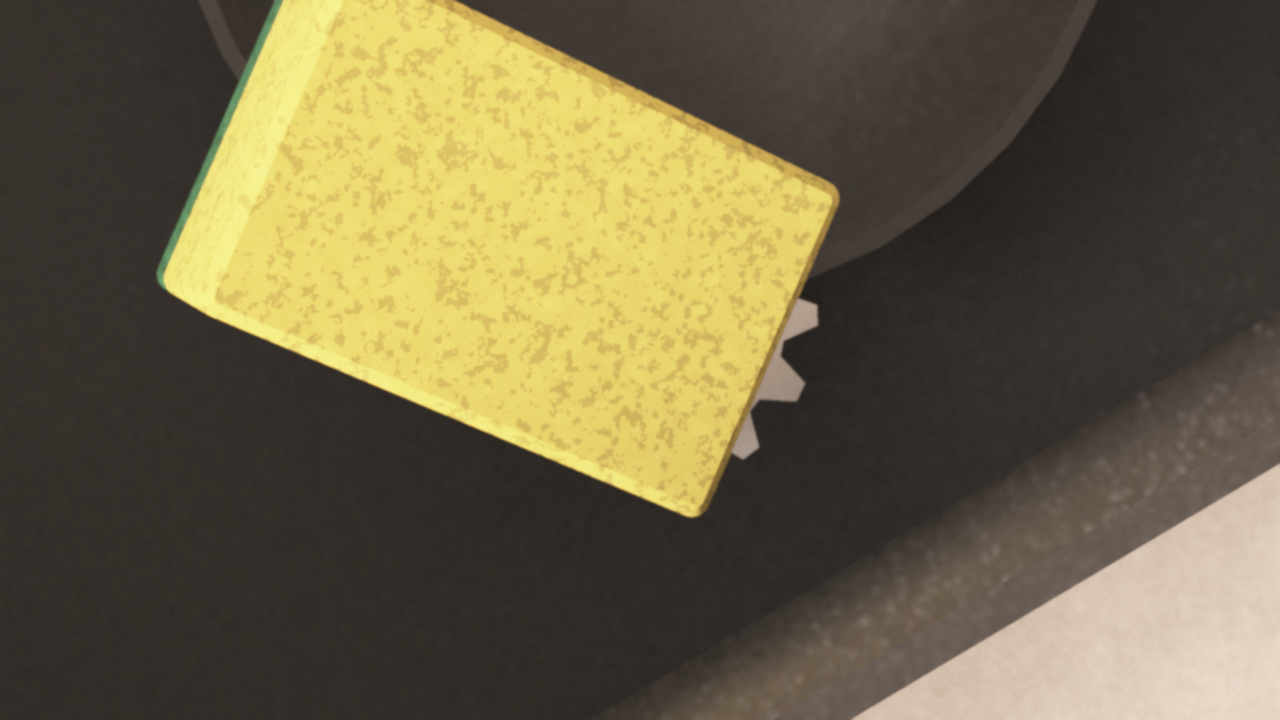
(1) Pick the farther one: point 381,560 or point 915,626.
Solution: point 381,560
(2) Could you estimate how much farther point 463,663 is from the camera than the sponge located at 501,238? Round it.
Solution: approx. 5 in
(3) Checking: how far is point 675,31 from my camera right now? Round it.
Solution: approx. 21 in
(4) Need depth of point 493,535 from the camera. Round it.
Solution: approx. 21 in
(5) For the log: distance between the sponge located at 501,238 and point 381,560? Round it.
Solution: approx. 6 in
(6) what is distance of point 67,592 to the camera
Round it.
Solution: approx. 21 in
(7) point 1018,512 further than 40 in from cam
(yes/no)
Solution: no
